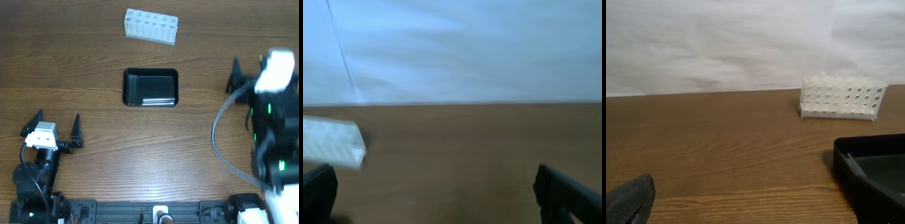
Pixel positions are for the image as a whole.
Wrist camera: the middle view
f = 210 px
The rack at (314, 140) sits 16 inches from the camera.
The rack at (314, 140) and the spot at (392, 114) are 8 inches apart.
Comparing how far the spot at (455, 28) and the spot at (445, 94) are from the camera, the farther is the spot at (445, 94).
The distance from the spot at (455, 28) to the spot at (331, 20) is 10 inches.
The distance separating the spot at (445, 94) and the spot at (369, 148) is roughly 10 inches.
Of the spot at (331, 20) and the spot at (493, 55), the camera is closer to the spot at (331, 20).
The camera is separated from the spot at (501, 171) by 18 inches.
